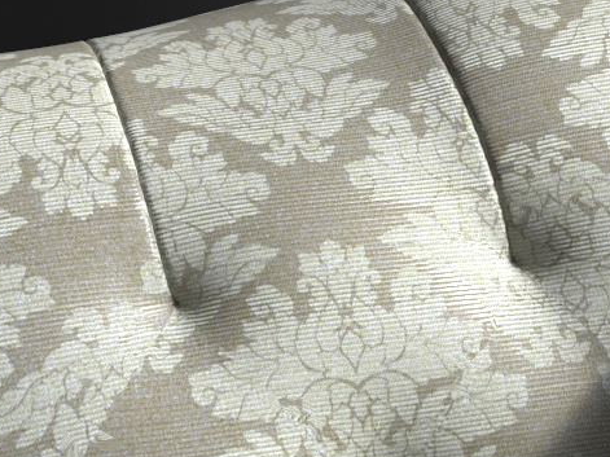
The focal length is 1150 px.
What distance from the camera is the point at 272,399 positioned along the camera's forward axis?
2.17ft

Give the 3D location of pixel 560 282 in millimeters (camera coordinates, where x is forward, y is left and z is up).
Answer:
(713, -160, -34)

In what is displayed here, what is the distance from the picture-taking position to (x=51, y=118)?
722mm

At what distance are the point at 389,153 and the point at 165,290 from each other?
164 mm

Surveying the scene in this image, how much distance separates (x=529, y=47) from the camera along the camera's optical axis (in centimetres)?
75

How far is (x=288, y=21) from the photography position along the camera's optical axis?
818 mm

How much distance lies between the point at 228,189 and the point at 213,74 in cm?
10

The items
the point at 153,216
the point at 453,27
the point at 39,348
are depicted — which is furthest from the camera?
the point at 453,27

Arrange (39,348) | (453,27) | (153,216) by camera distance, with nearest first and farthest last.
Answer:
(39,348) < (153,216) < (453,27)

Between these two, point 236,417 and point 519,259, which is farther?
point 519,259

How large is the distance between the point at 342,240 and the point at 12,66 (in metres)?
0.25

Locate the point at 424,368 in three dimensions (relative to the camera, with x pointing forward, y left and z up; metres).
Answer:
(0.68, -0.07, -0.08)

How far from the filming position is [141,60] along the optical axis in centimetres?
78

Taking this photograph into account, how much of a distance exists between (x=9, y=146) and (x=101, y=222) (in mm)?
74

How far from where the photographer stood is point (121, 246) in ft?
2.24

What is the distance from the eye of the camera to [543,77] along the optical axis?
74 cm

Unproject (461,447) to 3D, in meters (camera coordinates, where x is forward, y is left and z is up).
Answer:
(0.67, -0.09, -0.13)

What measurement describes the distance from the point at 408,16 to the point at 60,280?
0.30 metres

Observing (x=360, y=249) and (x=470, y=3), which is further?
(x=470, y=3)

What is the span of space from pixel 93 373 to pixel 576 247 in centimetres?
30

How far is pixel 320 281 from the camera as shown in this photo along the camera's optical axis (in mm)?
684

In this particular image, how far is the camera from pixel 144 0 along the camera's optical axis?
2.56 meters
